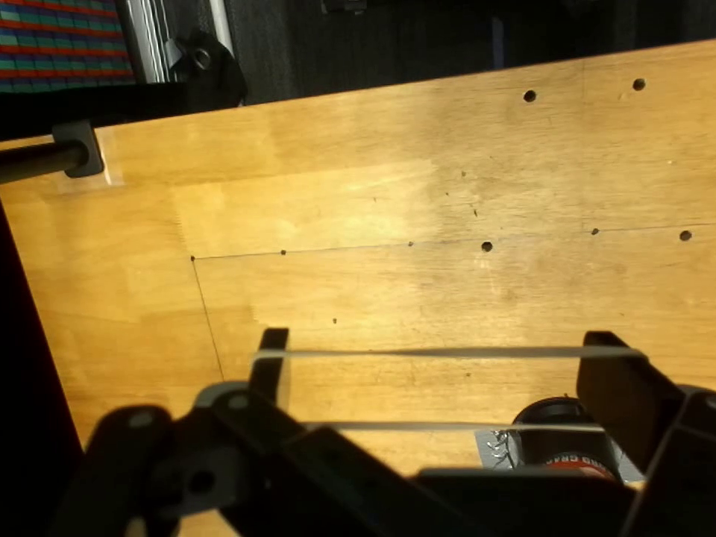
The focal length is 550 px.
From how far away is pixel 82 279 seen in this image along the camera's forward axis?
61.6 cm

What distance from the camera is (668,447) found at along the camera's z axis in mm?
96

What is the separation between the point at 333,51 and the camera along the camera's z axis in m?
1.282

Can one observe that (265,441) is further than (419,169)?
No

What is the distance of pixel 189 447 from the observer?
10.8 centimetres

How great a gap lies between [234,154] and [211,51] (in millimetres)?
938

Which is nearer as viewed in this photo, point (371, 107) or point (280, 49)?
point (371, 107)

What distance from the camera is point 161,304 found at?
605mm

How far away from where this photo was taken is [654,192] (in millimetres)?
459

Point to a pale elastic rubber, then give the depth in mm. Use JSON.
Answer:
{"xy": [435, 353], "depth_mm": 549}

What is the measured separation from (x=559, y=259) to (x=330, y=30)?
3.200 feet

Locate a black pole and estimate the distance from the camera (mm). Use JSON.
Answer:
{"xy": [78, 150], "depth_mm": 547}

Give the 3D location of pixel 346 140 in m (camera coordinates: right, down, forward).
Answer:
(-0.011, -0.116, 0.498)

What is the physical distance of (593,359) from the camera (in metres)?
0.156

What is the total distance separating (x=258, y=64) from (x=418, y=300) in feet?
3.263

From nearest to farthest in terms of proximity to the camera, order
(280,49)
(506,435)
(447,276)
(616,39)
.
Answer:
(447,276)
(506,435)
(616,39)
(280,49)

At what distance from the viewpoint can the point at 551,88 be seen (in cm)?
44.8

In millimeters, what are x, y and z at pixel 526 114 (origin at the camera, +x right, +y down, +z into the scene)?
(139, -127, 459)

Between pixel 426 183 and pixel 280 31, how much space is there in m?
0.962
